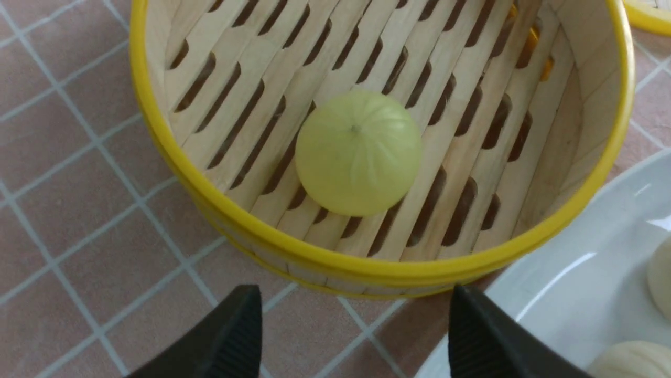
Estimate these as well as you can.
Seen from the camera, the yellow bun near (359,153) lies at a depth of 19 cm.
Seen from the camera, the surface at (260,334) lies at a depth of 12 cm.
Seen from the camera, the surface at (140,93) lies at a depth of 19 cm.
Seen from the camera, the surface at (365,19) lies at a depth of 25 cm.
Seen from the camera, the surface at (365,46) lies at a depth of 25 cm.
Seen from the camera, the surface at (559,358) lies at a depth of 8 cm.
